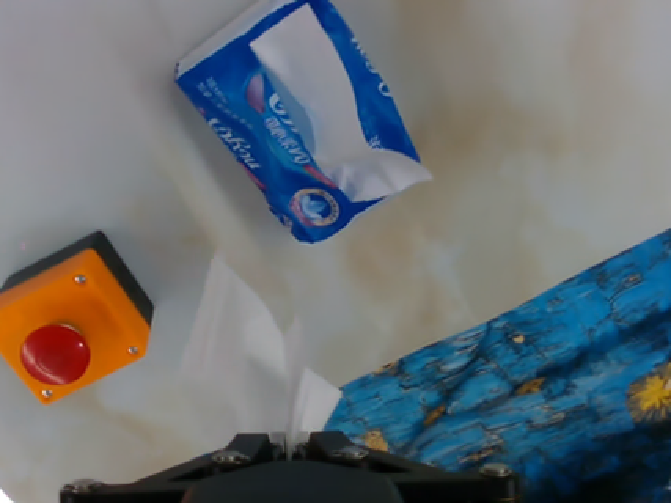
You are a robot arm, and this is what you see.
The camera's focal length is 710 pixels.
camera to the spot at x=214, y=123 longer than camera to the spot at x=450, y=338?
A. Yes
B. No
B
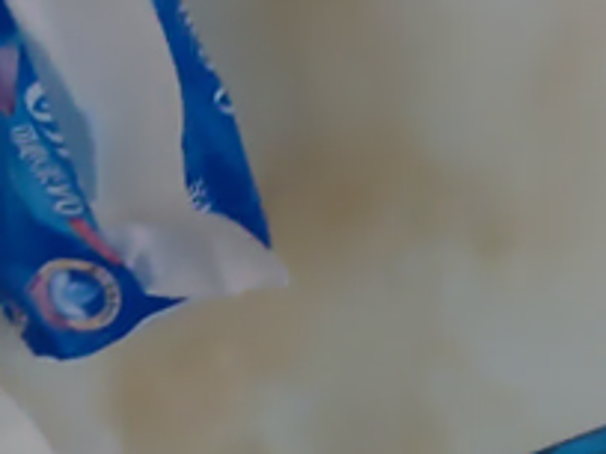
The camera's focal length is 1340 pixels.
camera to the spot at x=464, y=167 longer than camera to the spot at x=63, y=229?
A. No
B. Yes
B
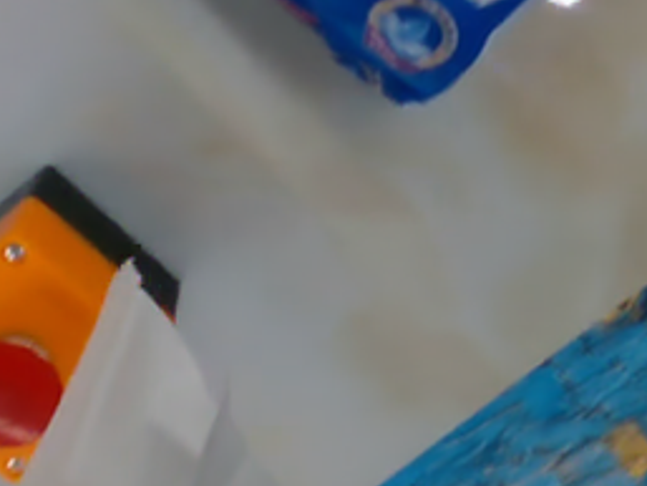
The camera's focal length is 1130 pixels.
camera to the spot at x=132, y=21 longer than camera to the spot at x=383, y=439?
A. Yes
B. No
B
